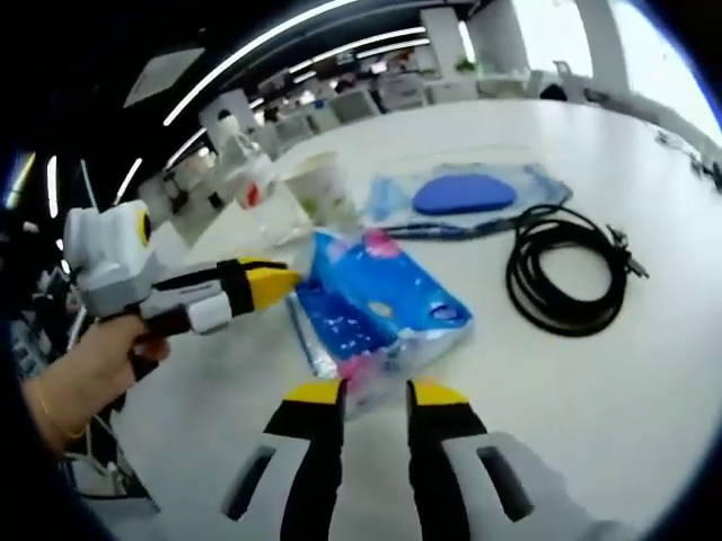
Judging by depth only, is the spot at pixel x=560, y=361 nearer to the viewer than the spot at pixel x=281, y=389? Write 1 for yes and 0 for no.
1
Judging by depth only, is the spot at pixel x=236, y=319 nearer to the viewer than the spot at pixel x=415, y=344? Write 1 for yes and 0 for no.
0
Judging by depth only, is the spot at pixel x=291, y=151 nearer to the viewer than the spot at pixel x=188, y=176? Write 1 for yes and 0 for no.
1
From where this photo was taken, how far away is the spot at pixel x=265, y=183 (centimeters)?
23.9 centimetres
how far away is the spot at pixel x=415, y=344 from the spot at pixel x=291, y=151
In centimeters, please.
93.9 centimetres
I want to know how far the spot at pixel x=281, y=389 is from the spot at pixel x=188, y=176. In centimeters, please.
527.8 centimetres
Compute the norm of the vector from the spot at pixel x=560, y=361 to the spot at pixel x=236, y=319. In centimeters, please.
28.0 centimetres
